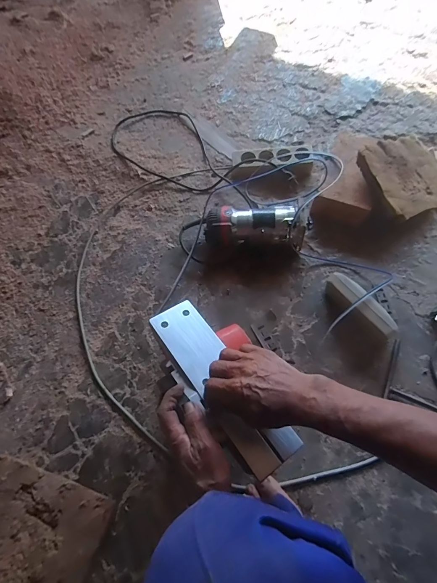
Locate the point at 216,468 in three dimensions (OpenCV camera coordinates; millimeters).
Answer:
(-2, 204, 374)

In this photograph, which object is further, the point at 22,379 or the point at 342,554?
the point at 22,379

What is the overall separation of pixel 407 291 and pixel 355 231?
185mm

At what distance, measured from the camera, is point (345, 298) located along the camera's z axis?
0.609 metres

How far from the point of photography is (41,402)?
0.602 metres

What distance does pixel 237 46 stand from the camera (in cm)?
107.9

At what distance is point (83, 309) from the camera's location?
680 millimetres

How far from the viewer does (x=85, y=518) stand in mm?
508

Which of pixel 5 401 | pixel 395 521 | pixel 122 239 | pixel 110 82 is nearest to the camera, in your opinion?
pixel 395 521

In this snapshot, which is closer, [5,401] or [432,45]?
[5,401]

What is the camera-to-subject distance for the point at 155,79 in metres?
1.020

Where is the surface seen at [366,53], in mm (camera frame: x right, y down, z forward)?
(466, -751, 1023)

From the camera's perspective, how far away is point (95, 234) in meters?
0.775

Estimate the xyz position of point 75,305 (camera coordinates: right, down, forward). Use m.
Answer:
(-0.305, 0.030, 0.691)

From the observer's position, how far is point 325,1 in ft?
3.868

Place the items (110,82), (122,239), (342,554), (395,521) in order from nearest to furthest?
(342,554), (395,521), (122,239), (110,82)

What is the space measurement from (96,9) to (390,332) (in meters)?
1.399

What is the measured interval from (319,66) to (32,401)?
1.200 metres

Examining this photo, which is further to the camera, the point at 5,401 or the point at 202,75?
the point at 202,75

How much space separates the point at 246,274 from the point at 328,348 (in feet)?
0.735

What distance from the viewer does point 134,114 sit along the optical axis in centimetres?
95.1

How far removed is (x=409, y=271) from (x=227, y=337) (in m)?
0.435

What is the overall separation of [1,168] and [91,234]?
0.333 m
